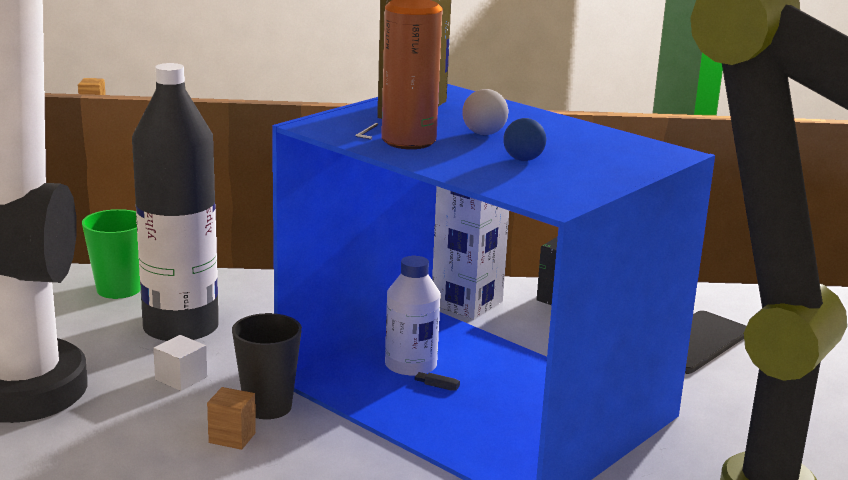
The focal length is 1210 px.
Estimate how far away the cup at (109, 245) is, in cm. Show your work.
Actual size: about 11.1 cm
Edges: (108, 210), (113, 298)
Size in the image = sqrt((113 - 108)^2 + (298 - 210)^2) = 88 px
Depth = focal length * actual size / size in the image = 1210 * 11.1 / 88 = 152.6 cm
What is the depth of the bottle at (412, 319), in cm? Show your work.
Actual size: about 13.1 cm
Edges: (411, 374), (414, 256)
Size in the image = sqrt((414 - 411)^2 + (374 - 256)^2) = 118 px
Depth = focal length * actual size / size in the image = 1210 * 13.1 / 118 = 134.3 cm
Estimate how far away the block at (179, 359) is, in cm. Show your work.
Actual size: about 6.1 cm
Edges: (179, 335), (181, 389)
Size in the image = sqrt((181 - 179)^2 + (389 - 335)^2) = 54 px
Depth = focal length * actual size / size in the image = 1210 * 6.1 / 54 = 136.7 cm
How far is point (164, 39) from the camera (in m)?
4.146
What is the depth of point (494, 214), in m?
1.441
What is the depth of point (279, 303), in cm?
127.0
